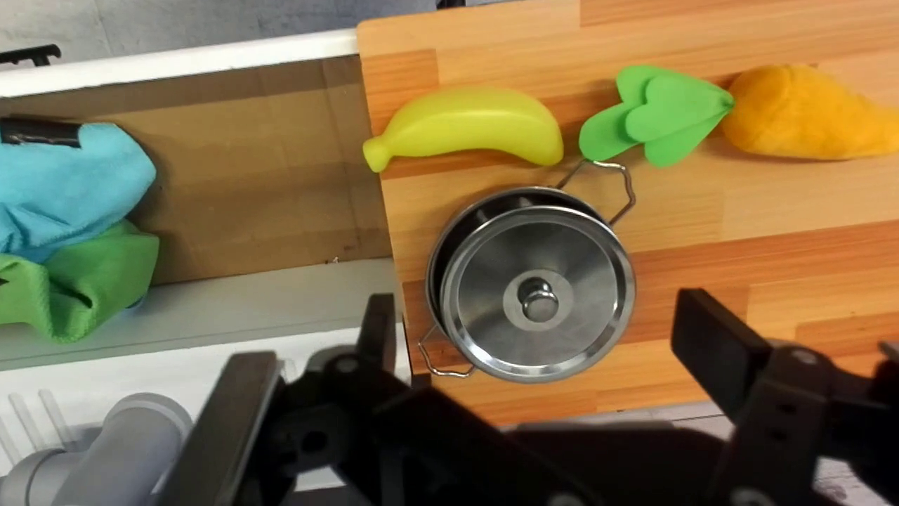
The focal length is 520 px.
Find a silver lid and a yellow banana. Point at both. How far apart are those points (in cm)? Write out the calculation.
Silver lid: pixel (484, 281), depth ≈ 26.3 cm
Yellow banana: pixel (477, 126), depth ≈ 24.1 cm
Gap in the image plane ≈ 7.4 cm
Depth gap = 26.3 − 24.1 = 2.2 cm
Distance = √(gap in the image plane² + depth gap²) = √(7.4² + 2.2²) = 7.7 cm
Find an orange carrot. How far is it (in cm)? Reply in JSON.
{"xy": [808, 116], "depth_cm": 23.3}
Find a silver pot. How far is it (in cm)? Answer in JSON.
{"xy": [437, 267], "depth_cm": 26.6}
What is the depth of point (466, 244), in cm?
25.3
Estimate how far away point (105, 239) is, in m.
0.340
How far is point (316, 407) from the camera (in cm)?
10.2
